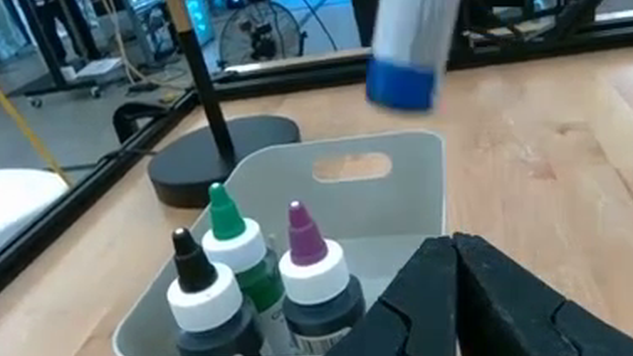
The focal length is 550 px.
Input: How far back from the lens is the spot at column 163, row 54?
a. 487 centimetres b. 241 centimetres
Output: a
Input: how far away is the spot at column 247, row 59 from the camera in this shot
a. 343 centimetres b. 161 centimetres
Output: a
Input: Between the spot at column 138, row 162 and the spot at column 328, row 59, what's closest to the camera?
a. the spot at column 138, row 162 b. the spot at column 328, row 59
Output: a
